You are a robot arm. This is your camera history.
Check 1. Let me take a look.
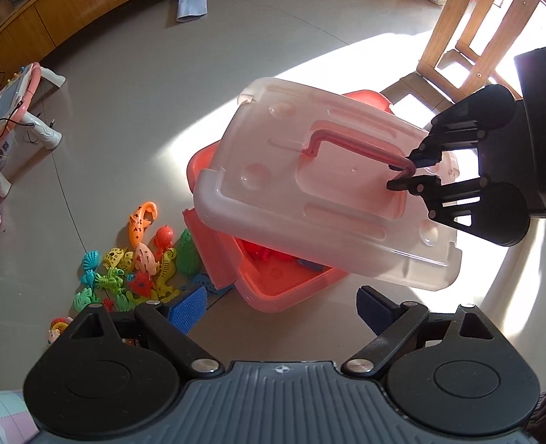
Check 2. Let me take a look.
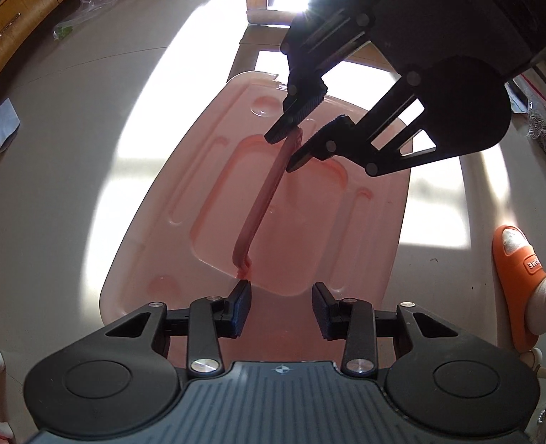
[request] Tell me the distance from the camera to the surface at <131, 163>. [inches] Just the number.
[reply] 15.6
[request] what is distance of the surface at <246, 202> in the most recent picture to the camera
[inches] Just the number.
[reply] 7.2
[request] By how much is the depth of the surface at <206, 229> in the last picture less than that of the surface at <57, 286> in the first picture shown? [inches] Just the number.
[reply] 7.8
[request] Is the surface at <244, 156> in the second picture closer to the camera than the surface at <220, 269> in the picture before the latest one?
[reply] yes
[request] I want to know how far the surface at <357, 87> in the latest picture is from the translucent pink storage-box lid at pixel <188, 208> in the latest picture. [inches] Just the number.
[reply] 15.9
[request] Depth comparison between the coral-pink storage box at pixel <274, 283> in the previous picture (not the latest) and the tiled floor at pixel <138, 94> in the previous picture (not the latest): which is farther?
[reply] tiled floor
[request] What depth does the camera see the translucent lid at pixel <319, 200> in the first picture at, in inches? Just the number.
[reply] 8.4
